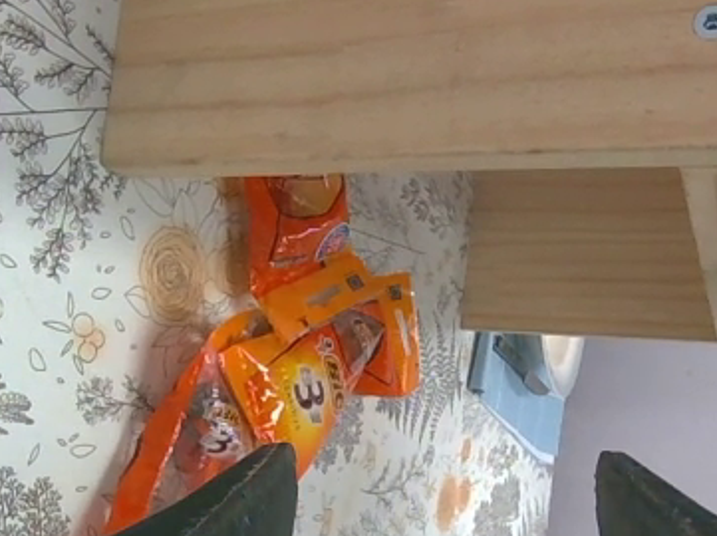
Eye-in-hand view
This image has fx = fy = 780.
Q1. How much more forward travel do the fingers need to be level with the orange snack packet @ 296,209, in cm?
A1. 20.1

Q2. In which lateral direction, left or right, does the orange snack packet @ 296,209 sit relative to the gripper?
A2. left

